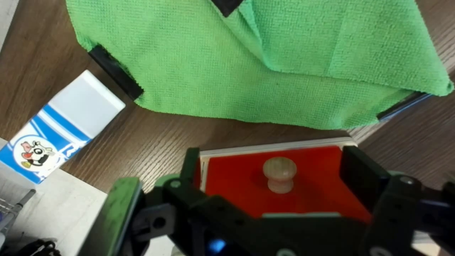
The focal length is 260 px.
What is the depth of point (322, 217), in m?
0.095
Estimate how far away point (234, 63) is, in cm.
20.4
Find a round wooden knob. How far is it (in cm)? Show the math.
Location: (280, 170)
Endpoints: (279, 156), (279, 193)
Span in pixels = 193 - 156 = 37 px
Physical span ~ 2.6 cm
Depth = focal length * physical span / span in pixels = 260 * 2.6 / 37 = 18.3 cm
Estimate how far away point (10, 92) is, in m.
0.227
